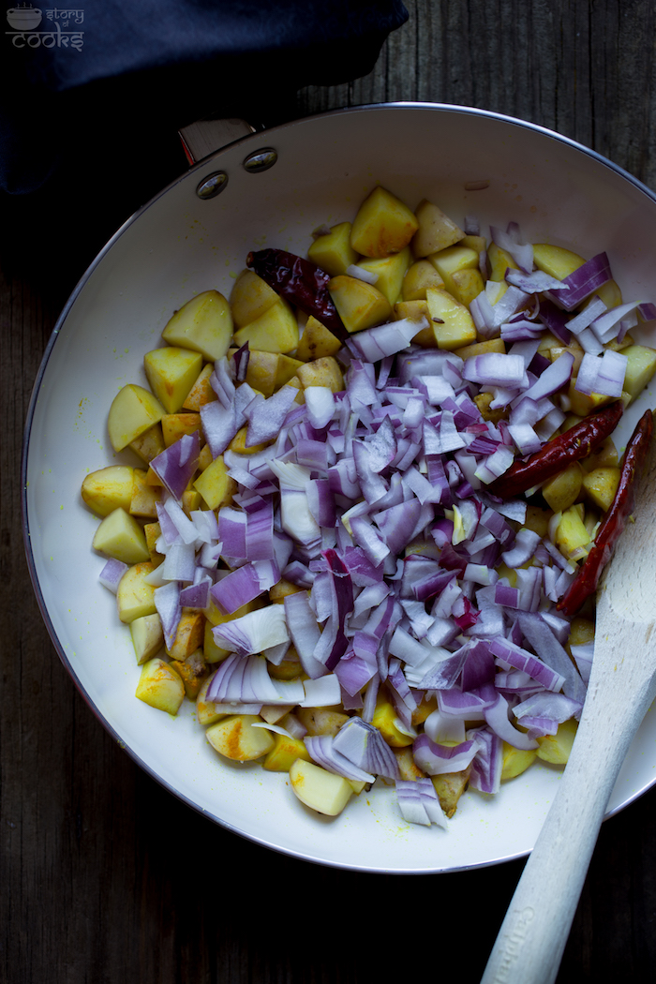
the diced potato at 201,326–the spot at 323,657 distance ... 13.8 cm
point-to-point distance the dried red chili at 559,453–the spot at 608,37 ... 17.9 cm
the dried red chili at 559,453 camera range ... 30.4 cm
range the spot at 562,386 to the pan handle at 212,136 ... 16.3 cm
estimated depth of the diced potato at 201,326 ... 31.9 cm
